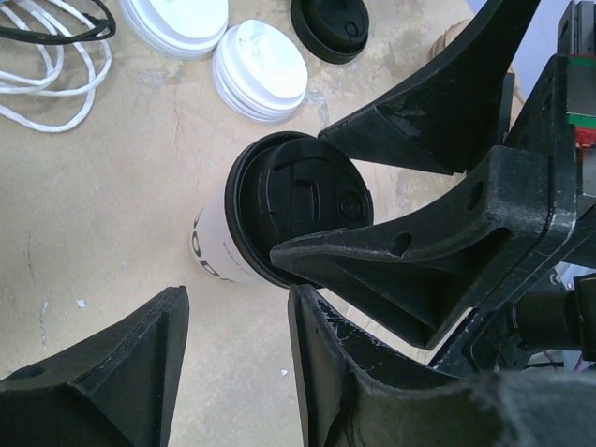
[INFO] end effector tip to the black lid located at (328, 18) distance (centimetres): 34.0
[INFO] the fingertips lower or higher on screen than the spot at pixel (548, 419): higher
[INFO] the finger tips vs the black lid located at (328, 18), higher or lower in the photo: lower
